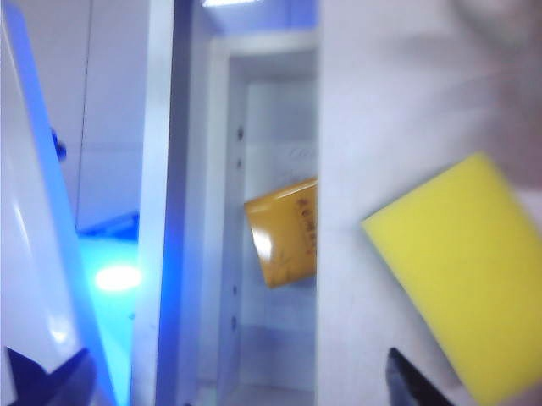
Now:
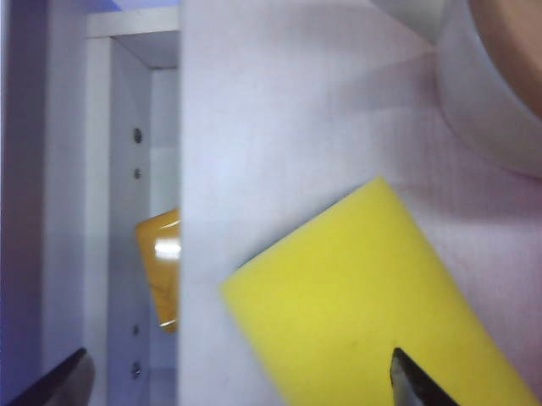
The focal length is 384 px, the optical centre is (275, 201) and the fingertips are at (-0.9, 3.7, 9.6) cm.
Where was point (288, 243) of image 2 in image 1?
[414, 194]
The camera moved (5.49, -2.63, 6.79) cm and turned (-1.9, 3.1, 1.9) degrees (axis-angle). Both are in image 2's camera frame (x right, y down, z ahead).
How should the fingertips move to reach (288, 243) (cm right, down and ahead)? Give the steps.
In image 1: (414, 194)
Lens distortion: small
Corrected for the turn = (414, 194) rotated by (1.9, -3.1, -1.9) degrees = (391, 177)
Disparity in x = 391 - 288 = 103 px
Pixels from centre = 391 - 275 = 116 px
Depth = (focal length · move right - pixels from centre · move ahead) / disparity = (384 · 5.49 - 116 · 6.79) / 103 = (2108.16 - 787.64) / 103 = 1320.52 / 103 = 12.8 cm
Right of the camera = (x - centre x) · depth / focal length = (288 - 275) · 12.8 / 384 = 0.4 cm
Down from the camera = (y - centre y) · depth / focal length = (243 - 201) · 12.8 / 384 = 1.4 cm
From the fingertips = (right, down, depth) - fingertips = (0.4, 1.4, 12.8) - (-0.9, 3.7, 9.6) = (1.3, -2.3, 3.2) cm
Between the fingers? no
